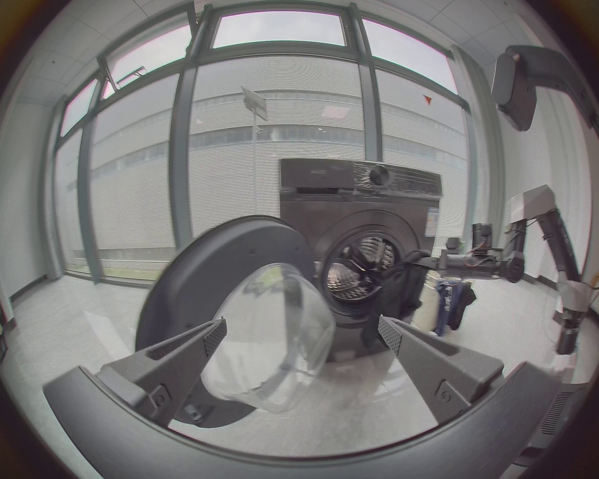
Is the machine seen at column 361, row 212 more than 10in from where the picture was taken? Reply YES or NO.
YES.

Is point column 228, row 254 more than 6in from where the picture was taken? Reply YES or NO.
YES.

Is point column 360, row 218 more than 9.8in from where the picture was taken? Reply YES or NO.
YES.

Is point column 306, row 194 more than 30in from where the picture was taken? Reply YES or NO.
NO.

Is point column 149, row 217 more than 25in from where the picture was taken? Reply YES or NO.
YES.

Is point column 287, row 281 more than 20in from where the picture was taken? Reply YES or NO.
NO.

Would point column 299, row 135 be farther from the viewpoint than point column 365, row 279? Reply YES or NO.
YES.

